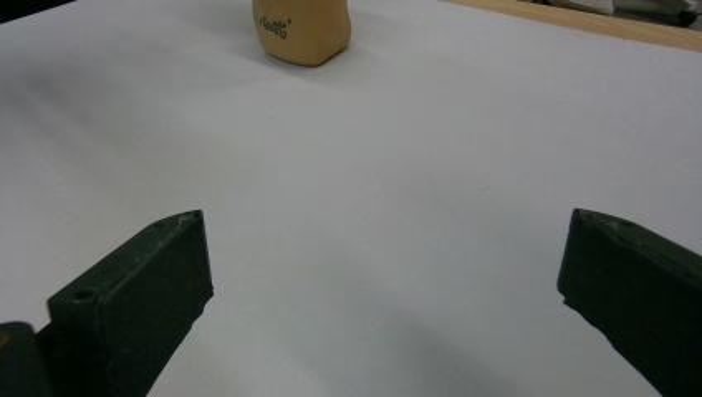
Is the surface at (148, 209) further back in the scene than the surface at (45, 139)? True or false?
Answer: False
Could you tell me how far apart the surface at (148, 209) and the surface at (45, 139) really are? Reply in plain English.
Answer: The actual distance between the surface at (148, 209) and the surface at (45, 139) is close to 13.2 centimetres.
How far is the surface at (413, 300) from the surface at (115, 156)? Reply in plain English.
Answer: The vector from the surface at (413, 300) to the surface at (115, 156) has a length of 22.0 centimetres.
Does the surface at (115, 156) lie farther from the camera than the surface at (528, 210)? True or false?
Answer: True
